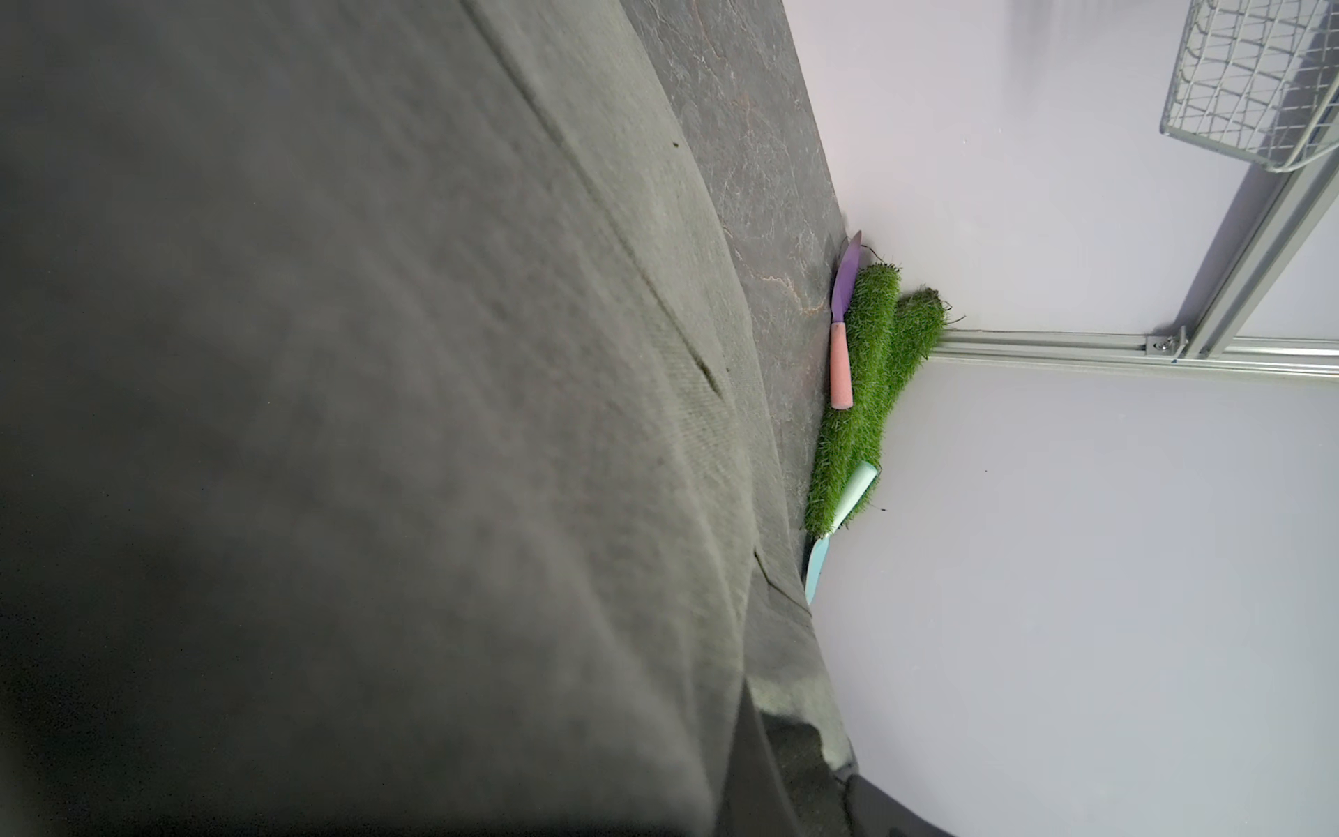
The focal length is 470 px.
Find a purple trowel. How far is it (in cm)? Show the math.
Position in the image: (839, 358)
Edge pixels: (839, 409), (847, 247)
Apparent span = √((847 − 839)² + (409 − 247)²) = 162 px
Actual span ≈ 19.0 cm
Distance from the camera = focal length × actual span / apparent span = 470 × 19.0 / 162 = 55.1 cm
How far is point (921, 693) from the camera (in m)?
0.623
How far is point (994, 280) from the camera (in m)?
0.631
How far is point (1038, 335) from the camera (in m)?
0.684
